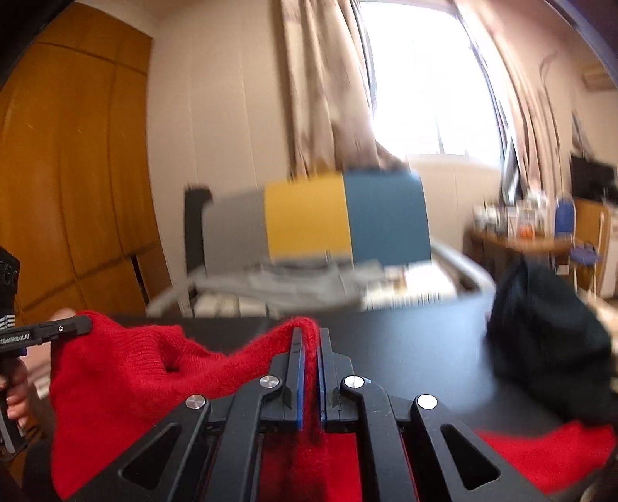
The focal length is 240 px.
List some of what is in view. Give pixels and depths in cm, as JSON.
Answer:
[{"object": "black table", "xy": [406, 340], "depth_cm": 40.5}]

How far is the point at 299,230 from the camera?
1.086 meters

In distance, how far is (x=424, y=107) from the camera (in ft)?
3.620

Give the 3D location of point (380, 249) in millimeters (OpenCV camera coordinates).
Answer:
(326, -92, 1041)

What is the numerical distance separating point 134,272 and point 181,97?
4.070 feet

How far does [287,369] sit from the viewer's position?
0.085 m

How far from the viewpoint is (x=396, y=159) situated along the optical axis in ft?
3.245

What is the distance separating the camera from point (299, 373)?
0.275 ft

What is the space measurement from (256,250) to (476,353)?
1.005 m

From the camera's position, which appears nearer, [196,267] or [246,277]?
[246,277]

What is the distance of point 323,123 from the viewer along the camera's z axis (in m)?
1.011

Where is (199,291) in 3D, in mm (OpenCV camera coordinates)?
(-514, 101, 1037)

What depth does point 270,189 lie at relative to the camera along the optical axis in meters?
1.128

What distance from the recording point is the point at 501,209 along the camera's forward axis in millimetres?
1023

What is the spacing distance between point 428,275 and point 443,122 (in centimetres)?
108.3

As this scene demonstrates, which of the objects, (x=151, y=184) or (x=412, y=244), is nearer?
(x=412, y=244)

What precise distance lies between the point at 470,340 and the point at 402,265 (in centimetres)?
70.5
